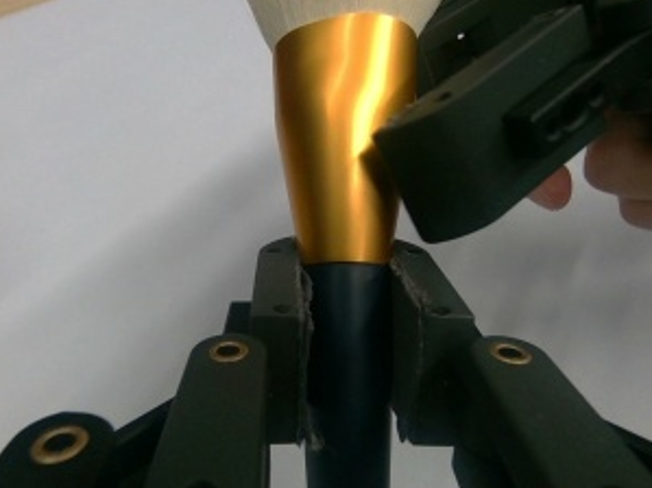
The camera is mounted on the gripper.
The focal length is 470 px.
In terms of depth, which comes first from the camera: the spot at pixel 11,369 or the gold ferrule at pixel 343,140?
gold ferrule at pixel 343,140
From the camera's point of view, which is nearer: the spot at pixel 160,123 or the spot at pixel 323,214?
spot at pixel 323,214
How far from the camera would you say the spot at pixel 517,306 is in inches? Roughly is fine. Just the number.
8
what is distance of the spot at pixel 382,245 to the camera
Use inches. Roughly is fine. Just the number.
3
